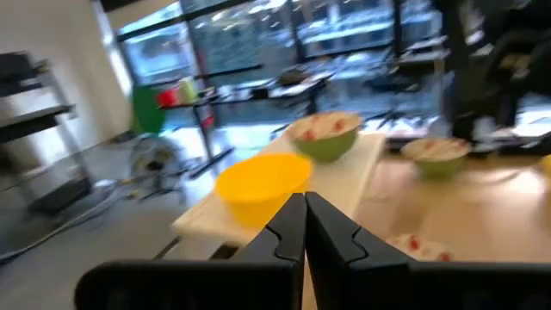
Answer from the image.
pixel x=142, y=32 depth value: 12.8 ft
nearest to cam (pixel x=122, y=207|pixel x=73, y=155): pixel x=122, y=207
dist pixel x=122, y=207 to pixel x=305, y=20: 8.8 ft
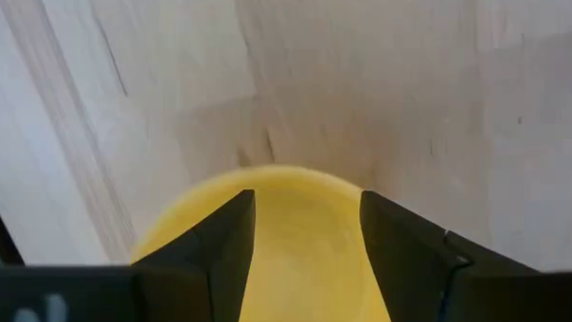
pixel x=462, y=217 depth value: 0.5 ft
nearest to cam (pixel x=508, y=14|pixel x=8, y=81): pixel x=508, y=14
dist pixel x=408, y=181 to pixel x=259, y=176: 0.2 ft
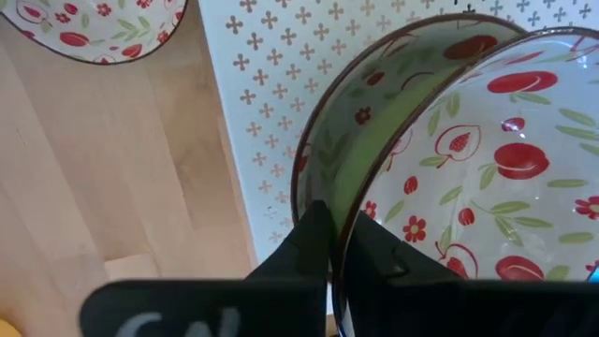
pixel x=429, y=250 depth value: 0.5 ft
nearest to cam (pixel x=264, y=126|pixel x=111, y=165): pixel x=264, y=126
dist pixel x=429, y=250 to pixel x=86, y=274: 1.0 ft
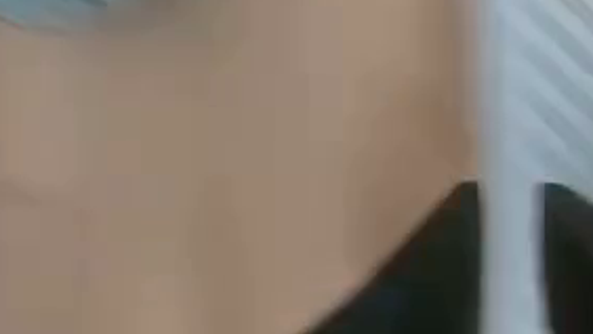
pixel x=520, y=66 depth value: 0.7 ft
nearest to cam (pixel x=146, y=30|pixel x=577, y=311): pixel x=577, y=311
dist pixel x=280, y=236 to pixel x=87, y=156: 0.3 ft
